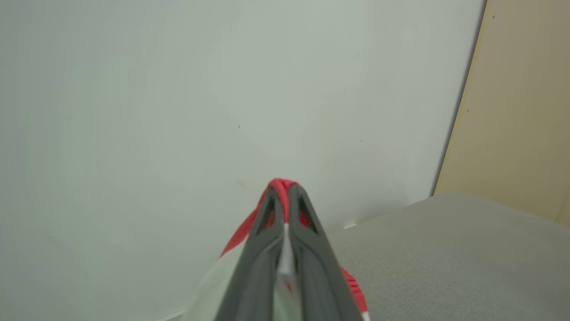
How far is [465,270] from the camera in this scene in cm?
59.7

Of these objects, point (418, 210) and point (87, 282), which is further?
point (418, 210)

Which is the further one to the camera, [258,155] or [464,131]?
[464,131]

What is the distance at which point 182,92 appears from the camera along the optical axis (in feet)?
1.94

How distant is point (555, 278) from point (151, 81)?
1.00m

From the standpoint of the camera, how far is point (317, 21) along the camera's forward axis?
776 mm

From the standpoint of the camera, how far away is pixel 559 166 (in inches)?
43.39

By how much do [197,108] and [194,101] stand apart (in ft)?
0.05

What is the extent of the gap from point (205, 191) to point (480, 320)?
2.092 ft

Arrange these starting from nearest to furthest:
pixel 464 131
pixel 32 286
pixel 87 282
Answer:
pixel 32 286 < pixel 87 282 < pixel 464 131

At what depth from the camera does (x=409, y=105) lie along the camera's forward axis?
1.23 meters

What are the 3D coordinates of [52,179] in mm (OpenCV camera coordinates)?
(-431, 35, 475)

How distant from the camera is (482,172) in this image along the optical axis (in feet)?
4.34

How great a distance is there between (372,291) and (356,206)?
0.66 m

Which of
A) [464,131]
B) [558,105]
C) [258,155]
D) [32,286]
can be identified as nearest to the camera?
[32,286]

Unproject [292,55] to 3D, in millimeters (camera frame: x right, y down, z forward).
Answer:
(23, -290, 753)

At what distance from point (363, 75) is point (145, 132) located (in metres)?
0.74

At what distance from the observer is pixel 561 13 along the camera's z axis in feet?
3.28

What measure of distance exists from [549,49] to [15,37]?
5.512 feet

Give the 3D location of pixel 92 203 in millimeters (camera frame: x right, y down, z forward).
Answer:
(-391, 86, 525)

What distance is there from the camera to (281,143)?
2.650 ft

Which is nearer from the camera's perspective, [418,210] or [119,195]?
[119,195]

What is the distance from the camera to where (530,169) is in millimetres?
1179
